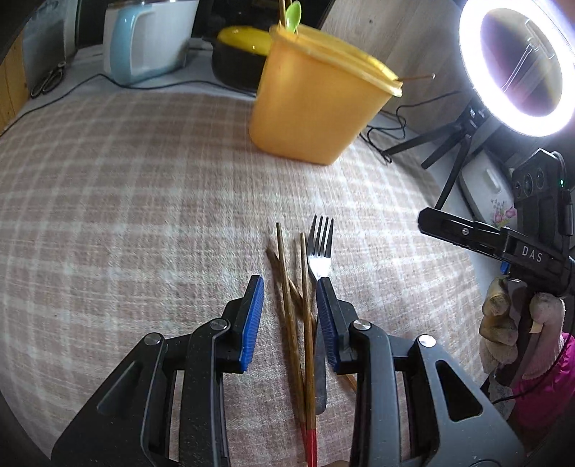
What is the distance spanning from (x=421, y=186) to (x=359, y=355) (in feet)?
1.307

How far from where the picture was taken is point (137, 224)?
0.508 ft

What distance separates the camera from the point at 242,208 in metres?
0.201

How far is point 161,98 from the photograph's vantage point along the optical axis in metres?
0.235

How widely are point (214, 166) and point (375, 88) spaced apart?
0.575 ft

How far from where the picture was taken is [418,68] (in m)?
0.373

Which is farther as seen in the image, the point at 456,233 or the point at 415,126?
the point at 415,126

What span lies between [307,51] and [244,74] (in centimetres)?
18.6

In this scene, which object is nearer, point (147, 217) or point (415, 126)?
point (147, 217)

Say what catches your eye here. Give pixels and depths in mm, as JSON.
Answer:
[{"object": "yellow bucket", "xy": [316, 108], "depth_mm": 190}, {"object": "checked bench", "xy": [125, 216], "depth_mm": 153}, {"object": "chopsticks", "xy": [288, 287], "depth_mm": 177}]

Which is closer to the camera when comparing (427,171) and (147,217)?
(147,217)

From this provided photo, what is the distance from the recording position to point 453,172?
11.61 inches

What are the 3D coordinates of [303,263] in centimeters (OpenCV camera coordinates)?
(1.4, 3.2, 19.2)

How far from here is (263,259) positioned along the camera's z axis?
18.5 cm

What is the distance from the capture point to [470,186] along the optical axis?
43.7cm

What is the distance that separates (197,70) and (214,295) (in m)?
0.381

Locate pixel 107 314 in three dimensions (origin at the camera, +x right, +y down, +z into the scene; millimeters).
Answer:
(-133, 64, 113)

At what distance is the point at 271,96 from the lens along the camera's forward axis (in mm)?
185
